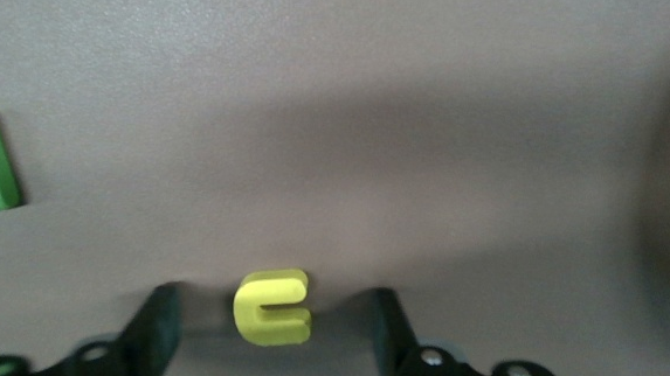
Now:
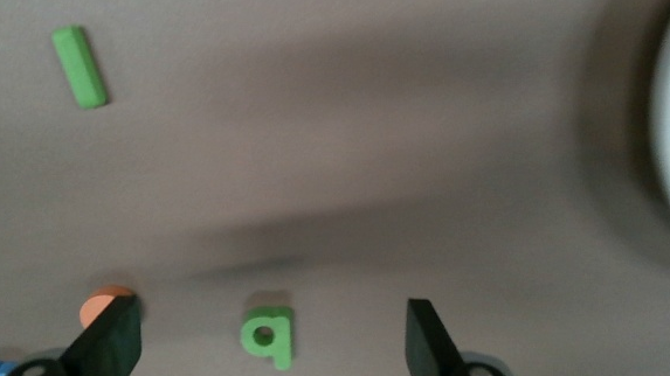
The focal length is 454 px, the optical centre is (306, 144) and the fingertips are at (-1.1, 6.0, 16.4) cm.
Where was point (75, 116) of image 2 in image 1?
out of view
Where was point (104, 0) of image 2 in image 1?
[22, 79]
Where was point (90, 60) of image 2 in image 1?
[0, 151]
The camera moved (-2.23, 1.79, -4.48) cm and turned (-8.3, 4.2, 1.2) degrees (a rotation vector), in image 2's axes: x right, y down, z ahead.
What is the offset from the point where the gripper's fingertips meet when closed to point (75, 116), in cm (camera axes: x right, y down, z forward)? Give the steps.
Same point in image 1: out of view, so can't triangulate
Estimated depth ~ 18.9 cm
Right of the camera = (x - centre x) * depth / focal length = (75 - 306) * 18.9 / 454 = -9.6 cm
Down from the camera = (y - centre y) * depth / focal length = (116 - 144) * 18.9 / 454 = -1.2 cm
From the fingertips = (right, down, depth) - fingertips = (-9.6, -1.2, 18.9) - (-1.1, 6.0, 16.4) = (-8.5, -7.2, 2.5) cm
Between the fingers? no
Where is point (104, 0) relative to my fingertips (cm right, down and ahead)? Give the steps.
Same point in image 1: (22, 79)
Lens distortion: small
Corrected for the turn = (22, 79) rotated by (8.3, -4.2, -1.2) degrees = (-39, 12)
Disparity in x = -39 - 104 = -143 px
Pixels from centre = -39 - 306 = -345 px
Depth = (focal length * move right - pixels from centre * move ahead) / disparity = (454 * (-2.23) - (-345) * (-4.48)) / (-143) = (-1012.42 - 1545.6) / (-143) = -2558.02 / (-143) = 17.9 cm
Right of the camera = (x - centre x) * depth / focal length = (104 - 306) * 17.9 / 454 = -8.0 cm
Down from the camera = (y - centre y) * depth / focal length = (0 - 144) * 17.9 / 454 = -5.7 cm
From the fingertips = (right, down, depth) - fingertips = (-8.0, -5.7, 17.9) - (-1.1, 6.0, 16.4) = (-6.9, -11.7, 1.5) cm
Between the fingers? no
